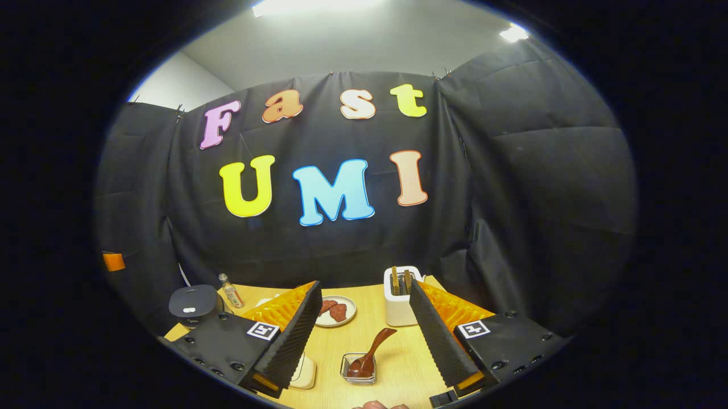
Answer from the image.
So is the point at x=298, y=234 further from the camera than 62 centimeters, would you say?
Yes

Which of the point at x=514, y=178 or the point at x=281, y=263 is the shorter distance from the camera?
The point at x=514, y=178

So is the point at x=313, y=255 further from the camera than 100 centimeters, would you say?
No

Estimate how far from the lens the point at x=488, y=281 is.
65.4 centimeters

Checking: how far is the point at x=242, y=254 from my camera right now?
76.2 centimeters

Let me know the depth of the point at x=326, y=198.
80.3 centimeters

